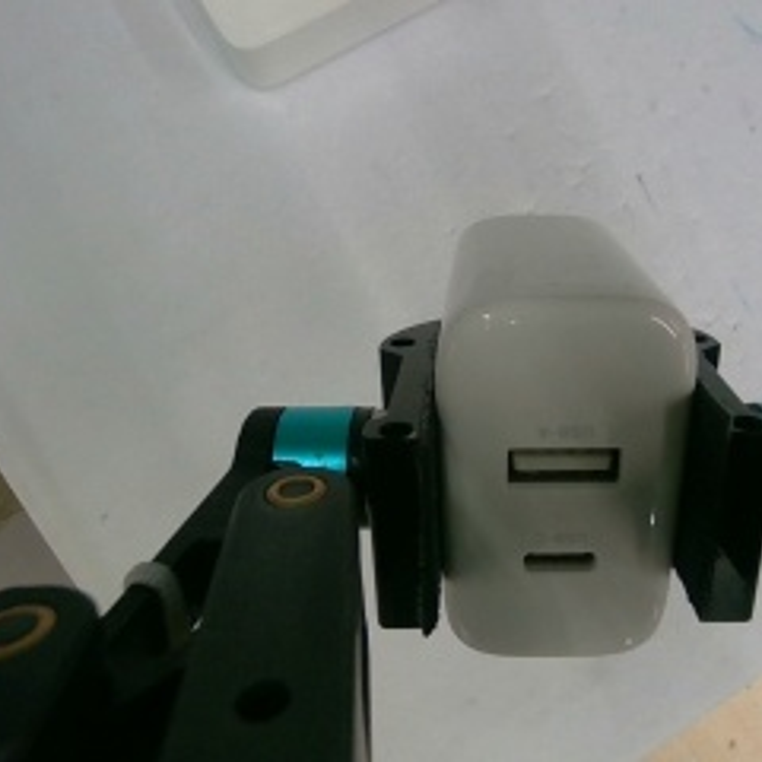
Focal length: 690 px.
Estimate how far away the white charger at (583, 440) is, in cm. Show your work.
Physical size ≈ 3.1 cm
Edges: (441, 423), (680, 453)
Apparent size = √((680 - 441)² + (453 - 423)²) = 241 px
Distance = focal length · physical size / apparent size = 690 · 3.1 / 241 = 8.9 cm
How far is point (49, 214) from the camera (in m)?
0.223
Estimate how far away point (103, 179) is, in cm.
22.5
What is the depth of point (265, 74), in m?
0.221
